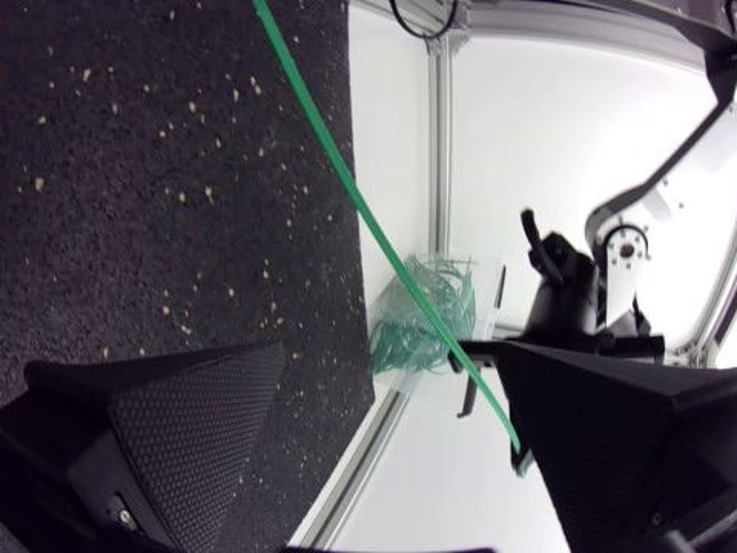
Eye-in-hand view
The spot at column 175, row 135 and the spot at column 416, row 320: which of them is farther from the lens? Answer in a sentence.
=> My answer is the spot at column 416, row 320.
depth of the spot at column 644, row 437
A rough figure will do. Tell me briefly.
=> Roughly 38mm from the viewpoint.
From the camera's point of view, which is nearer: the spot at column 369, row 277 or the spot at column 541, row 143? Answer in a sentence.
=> The closer one is the spot at column 369, row 277.
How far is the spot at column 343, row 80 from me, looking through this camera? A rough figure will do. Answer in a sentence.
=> The spot at column 343, row 80 sits about 316mm away.
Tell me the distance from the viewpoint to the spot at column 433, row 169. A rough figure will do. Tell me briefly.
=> 694mm or so.
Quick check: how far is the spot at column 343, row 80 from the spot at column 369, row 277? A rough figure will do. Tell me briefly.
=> Around 279mm, point to point.
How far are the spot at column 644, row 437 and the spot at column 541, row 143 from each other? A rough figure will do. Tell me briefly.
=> About 709mm.
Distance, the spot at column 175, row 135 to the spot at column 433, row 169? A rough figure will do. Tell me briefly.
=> approx 595mm
